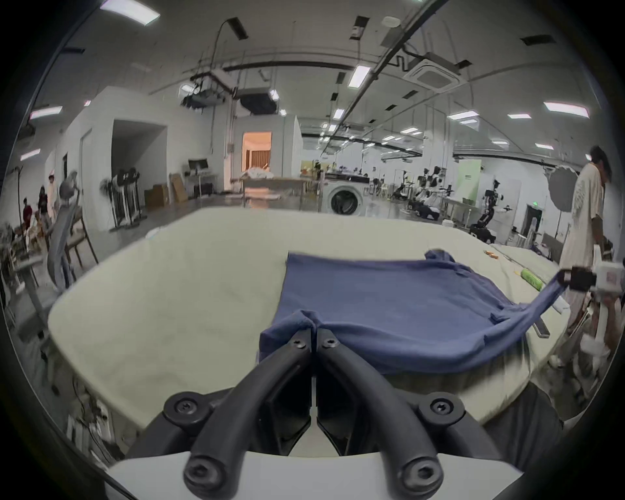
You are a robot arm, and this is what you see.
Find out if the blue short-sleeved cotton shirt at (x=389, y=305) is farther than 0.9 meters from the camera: no
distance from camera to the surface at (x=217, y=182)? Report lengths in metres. 5.87
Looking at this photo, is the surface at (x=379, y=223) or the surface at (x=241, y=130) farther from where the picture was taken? surface at (x=241, y=130)
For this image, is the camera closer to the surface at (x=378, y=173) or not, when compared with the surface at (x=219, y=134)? no
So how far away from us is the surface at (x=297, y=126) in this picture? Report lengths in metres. 6.38
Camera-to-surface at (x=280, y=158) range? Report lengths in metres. 6.41
